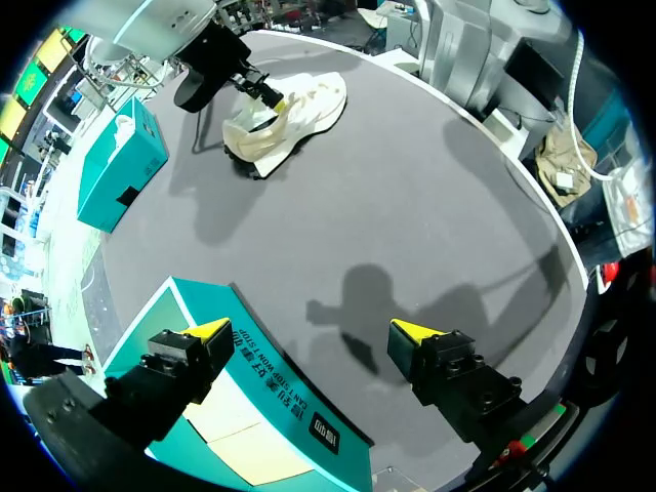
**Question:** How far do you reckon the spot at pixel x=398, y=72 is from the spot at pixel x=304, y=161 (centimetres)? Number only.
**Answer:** 40.4

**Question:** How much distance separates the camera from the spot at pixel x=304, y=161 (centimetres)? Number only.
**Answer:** 37.2

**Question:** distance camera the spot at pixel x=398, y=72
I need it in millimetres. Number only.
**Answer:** 424

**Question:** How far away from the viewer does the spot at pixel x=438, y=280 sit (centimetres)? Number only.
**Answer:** 29.6

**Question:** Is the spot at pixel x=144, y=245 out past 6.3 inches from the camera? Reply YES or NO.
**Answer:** YES

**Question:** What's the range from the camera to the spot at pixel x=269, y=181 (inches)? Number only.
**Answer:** 14.6

